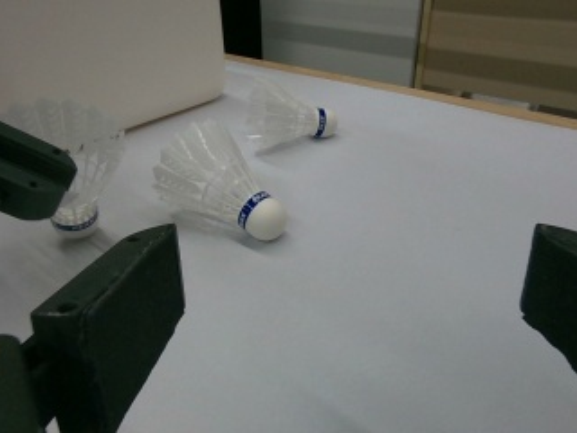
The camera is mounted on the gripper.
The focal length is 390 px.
which farther the spot at pixel x=74, y=112 or the spot at pixel x=413, y=170 ... the spot at pixel x=413, y=170
farther from camera (the spot at pixel x=175, y=414 vs the spot at pixel x=444, y=127) ... the spot at pixel x=444, y=127
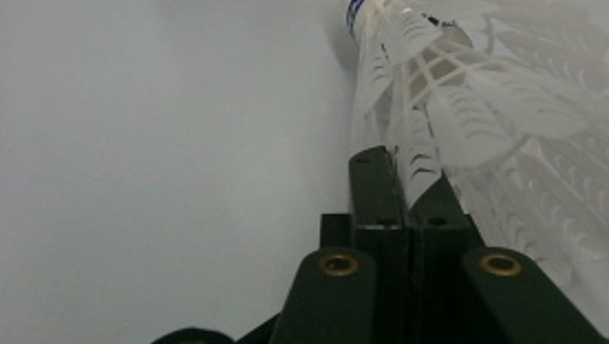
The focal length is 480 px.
which farther the spot at pixel x=144, y=146 or the spot at pixel x=437, y=102 ... the spot at pixel x=144, y=146
farther from camera (the spot at pixel x=124, y=38 vs the spot at pixel x=570, y=232) ... the spot at pixel x=124, y=38
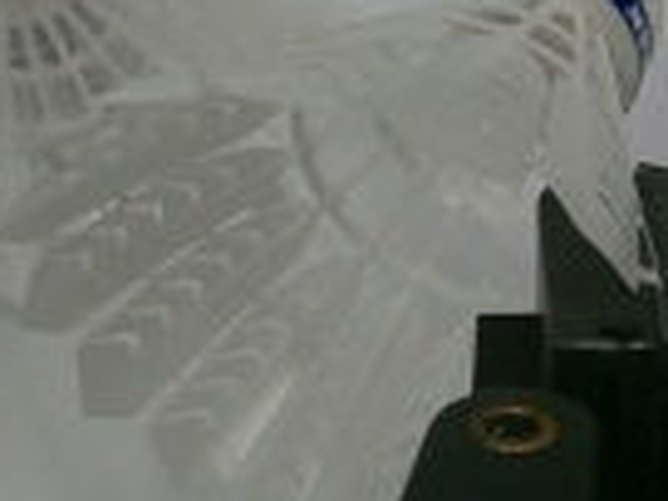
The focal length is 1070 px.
which farther the spot at pixel x=218, y=105 or the spot at pixel x=336, y=12 ... the spot at pixel x=336, y=12
farther from camera (the spot at pixel x=169, y=262 vs the spot at pixel x=518, y=380) ... the spot at pixel x=169, y=262
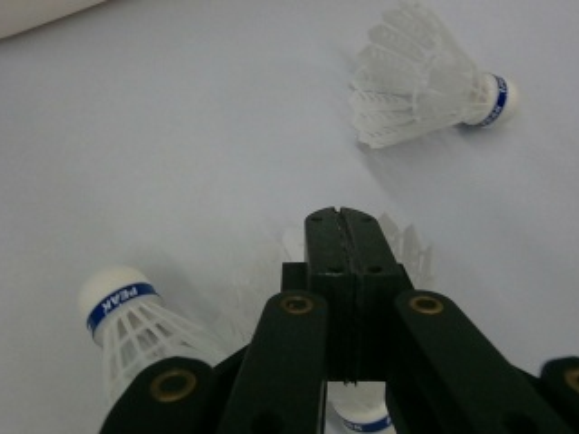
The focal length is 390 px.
which farther the spot at pixel x=91, y=268 or the spot at pixel x=131, y=24 ... the spot at pixel x=131, y=24
farther from camera (the spot at pixel x=24, y=46 vs the spot at pixel x=199, y=299) ... the spot at pixel x=24, y=46
